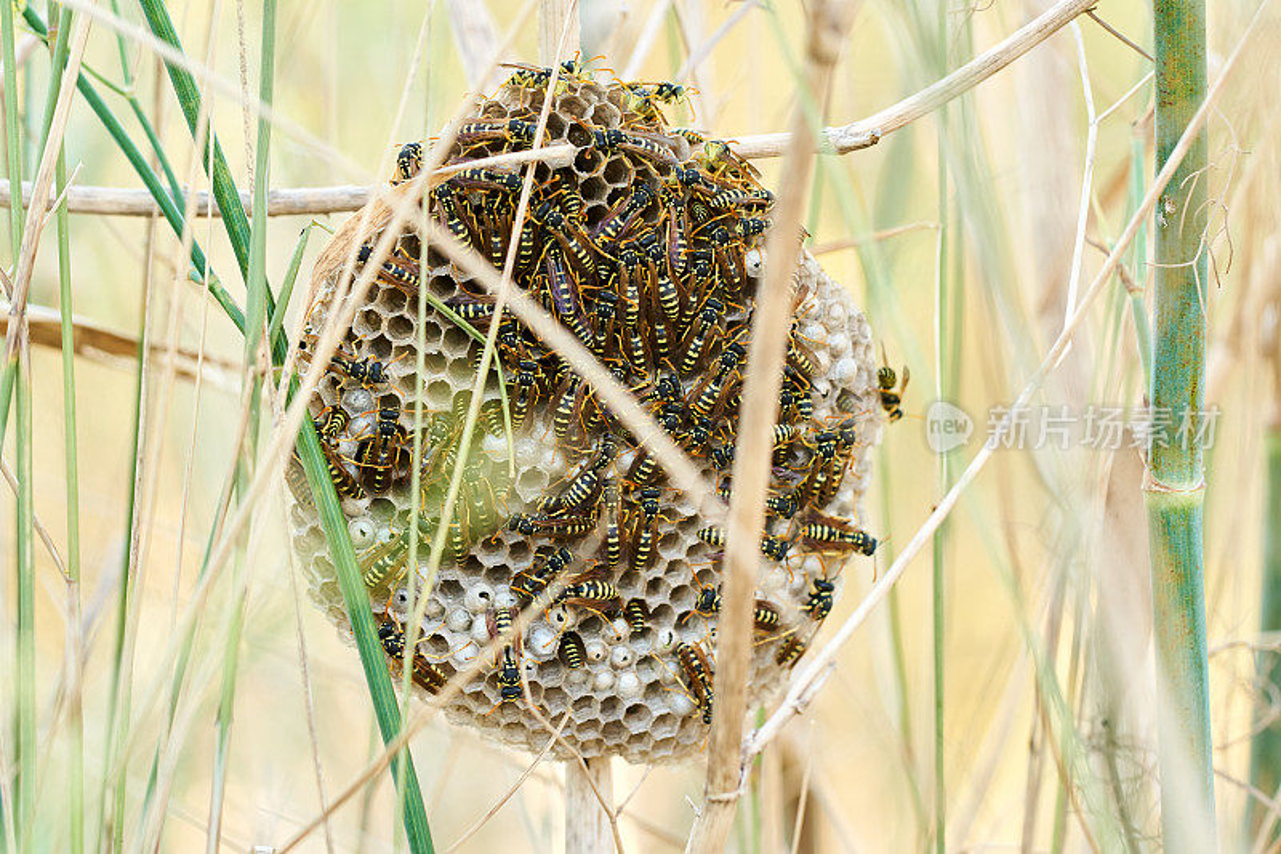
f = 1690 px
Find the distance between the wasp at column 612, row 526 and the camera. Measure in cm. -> 24.2 centimetres
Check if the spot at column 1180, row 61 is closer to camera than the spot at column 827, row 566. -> yes
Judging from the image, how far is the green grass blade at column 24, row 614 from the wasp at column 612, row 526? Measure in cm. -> 8.0 centimetres
